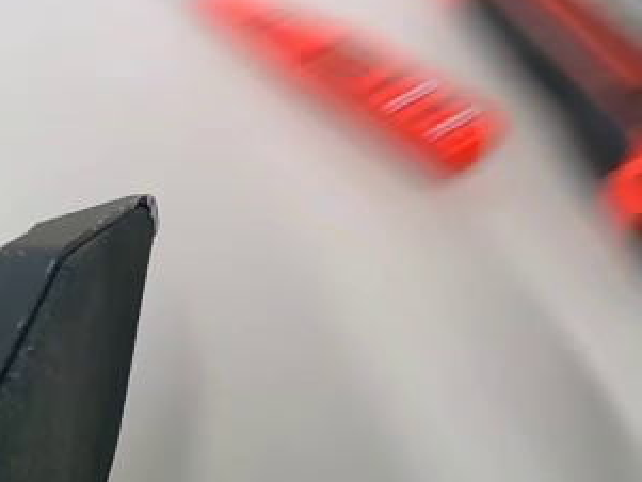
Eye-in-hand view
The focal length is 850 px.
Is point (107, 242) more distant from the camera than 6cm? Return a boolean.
true
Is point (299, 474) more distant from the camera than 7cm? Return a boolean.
true
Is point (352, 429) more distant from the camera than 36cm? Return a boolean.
false
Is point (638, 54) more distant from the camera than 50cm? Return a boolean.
false
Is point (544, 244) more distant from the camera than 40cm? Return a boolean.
false
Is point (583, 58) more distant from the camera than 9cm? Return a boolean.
true
